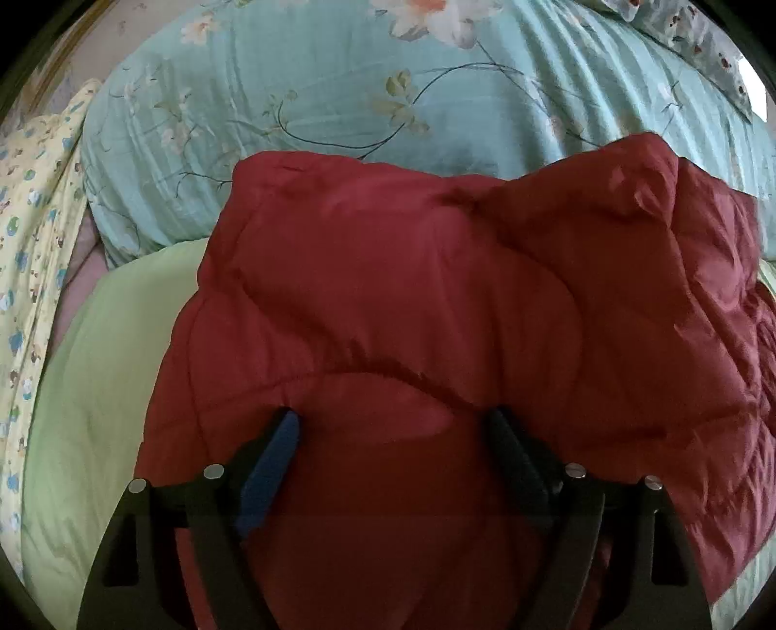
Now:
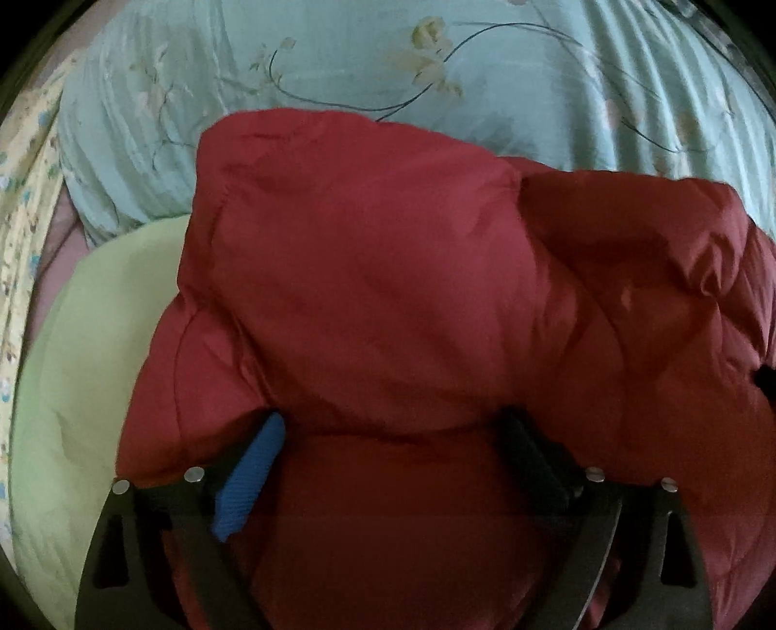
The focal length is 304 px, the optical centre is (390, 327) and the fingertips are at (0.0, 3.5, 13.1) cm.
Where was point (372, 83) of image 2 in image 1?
[358, 125]
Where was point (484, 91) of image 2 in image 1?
[446, 125]
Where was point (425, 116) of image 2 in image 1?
[401, 149]
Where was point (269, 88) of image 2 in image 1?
[278, 131]
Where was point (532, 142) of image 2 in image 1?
[490, 162]
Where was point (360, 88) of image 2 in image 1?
[349, 131]
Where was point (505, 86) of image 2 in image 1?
[462, 118]
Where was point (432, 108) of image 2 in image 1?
[406, 143]
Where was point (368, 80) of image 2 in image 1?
[355, 123]
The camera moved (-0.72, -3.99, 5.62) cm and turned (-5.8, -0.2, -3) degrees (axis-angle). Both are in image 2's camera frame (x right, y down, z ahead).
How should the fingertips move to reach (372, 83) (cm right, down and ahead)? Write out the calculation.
Same point in image 1: (358, 125)
Lens distortion: too large to triangulate
Estimated depth ~ 18.5 cm
Right of the camera ~ -1.5 cm
Down from the camera ~ -19.7 cm
Offset = (right, down, depth) - fingertips = (-1.5, -19.7, 18.5) - (0.0, 3.5, 13.1) = (-1.5, -23.2, 5.4) cm
If I closed now, would that point be between the fingertips? no
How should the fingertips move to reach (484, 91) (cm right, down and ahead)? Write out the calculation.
Same point in image 1: (446, 125)
Lens distortion: too large to triangulate
Estimated depth ~ 19.0 cm
Right of the camera ~ 7.9 cm
Down from the camera ~ -20.0 cm
Offset = (right, down, depth) - fingertips = (7.9, -20.0, 19.0) - (0.0, 3.5, 13.1) = (7.9, -23.5, 5.9) cm
If I closed now, would that point be between the fingertips? no
